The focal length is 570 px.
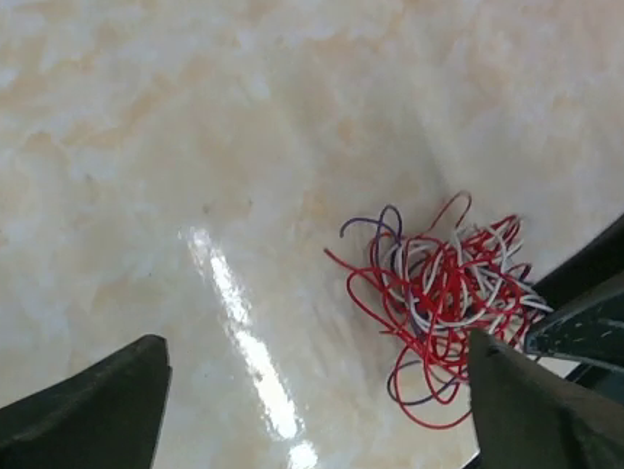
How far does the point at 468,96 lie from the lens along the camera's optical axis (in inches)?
14.90

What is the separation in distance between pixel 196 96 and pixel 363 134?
9.9 centimetres

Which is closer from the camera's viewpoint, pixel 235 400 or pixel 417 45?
pixel 235 400

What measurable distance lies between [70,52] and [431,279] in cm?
21.3

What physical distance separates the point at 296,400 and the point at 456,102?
0.216m

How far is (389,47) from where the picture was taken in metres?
0.350

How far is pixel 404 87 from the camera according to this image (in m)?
0.351

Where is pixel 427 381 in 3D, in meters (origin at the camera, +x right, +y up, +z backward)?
(0.066, -0.084, -0.318)

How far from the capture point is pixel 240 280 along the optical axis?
0.276m

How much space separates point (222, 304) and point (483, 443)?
165mm

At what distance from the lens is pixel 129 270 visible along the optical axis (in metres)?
0.251

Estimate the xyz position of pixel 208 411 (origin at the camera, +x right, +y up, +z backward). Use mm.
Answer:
(-48, -82, -257)

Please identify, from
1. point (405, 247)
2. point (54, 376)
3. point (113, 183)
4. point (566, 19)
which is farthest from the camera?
point (566, 19)

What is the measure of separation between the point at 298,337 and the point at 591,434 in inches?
8.45

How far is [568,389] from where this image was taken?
0.100 metres

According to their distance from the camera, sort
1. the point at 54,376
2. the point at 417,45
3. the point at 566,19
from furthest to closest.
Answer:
the point at 566,19, the point at 417,45, the point at 54,376

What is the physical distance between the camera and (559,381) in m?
0.105

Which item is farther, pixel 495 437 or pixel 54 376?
pixel 54 376

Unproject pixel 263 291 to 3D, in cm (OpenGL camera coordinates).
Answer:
(-2.4, -2.8, -28.2)

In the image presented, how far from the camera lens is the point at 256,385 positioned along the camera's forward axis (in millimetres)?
271

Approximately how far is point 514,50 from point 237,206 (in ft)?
0.823

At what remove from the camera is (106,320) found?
0.794 ft

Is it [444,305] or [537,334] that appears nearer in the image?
[537,334]
